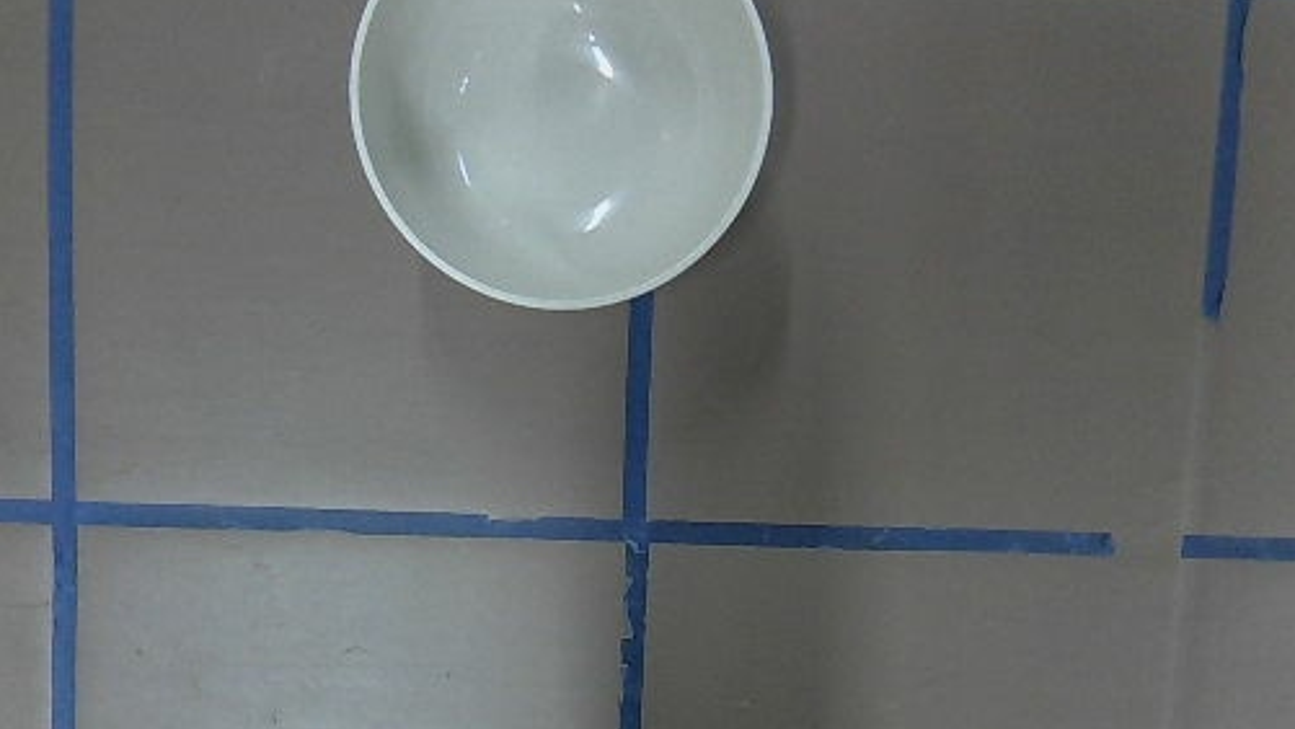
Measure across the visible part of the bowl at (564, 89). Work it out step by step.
Actual size ~ 15.6 cm
Edge pixels: (352, 105), (771, 105)
Apparent size = 771 - 352 = 419 px
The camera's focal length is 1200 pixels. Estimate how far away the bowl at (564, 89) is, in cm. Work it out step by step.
Depth = focal length * actual size / apparent size = 1200 * 15.6 / 419 = 44.7 cm
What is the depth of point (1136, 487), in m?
0.514
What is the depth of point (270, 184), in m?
0.491
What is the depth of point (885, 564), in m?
0.514
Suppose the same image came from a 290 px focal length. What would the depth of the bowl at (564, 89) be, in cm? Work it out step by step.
Depth = focal length * actual size / apparent size = 290 * 15.6 / 419 = 10.8 cm
